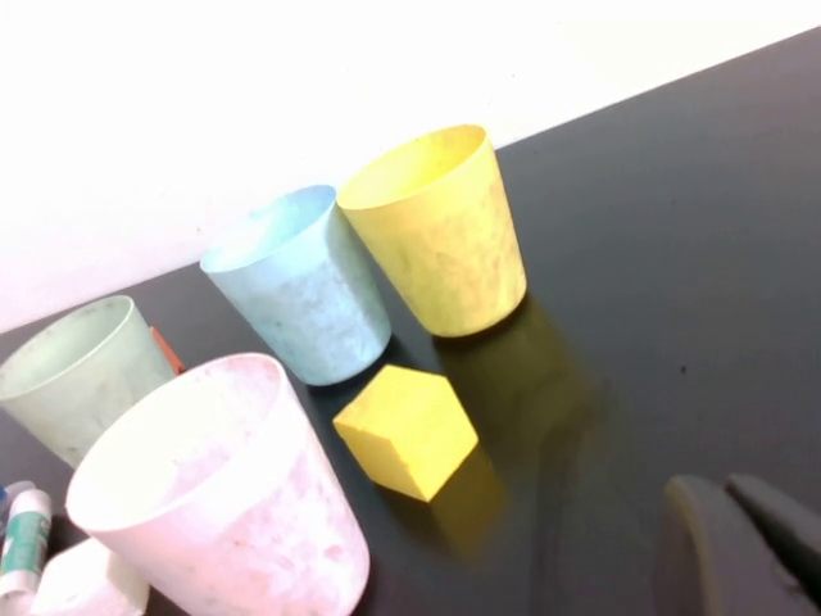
**For a grab at the centre of this view, which way would the grab be too far relative to the pink cup seen at (209, 487), left or right?
A: left
B: right**
B: right

**At a constant speed, which of the yellow cup seen at (429, 211) or the pink cup seen at (209, 487) would the camera reach later if heading straight for it?
A: the pink cup
B: the yellow cup**
B: the yellow cup

**If you moved straight from the lens to each object at the same pace, which trip, to the pink cup seen at (209, 487) or the yellow cup seen at (429, 211), would be quicker?
A: the yellow cup
B: the pink cup**
B: the pink cup

**To push the pink cup seen at (209, 487) away from the yellow cup seen at (429, 211), should I put my hand on the right or left side of the pink cup seen at (209, 487), as seen from the camera?
A: right
B: left**
A: right

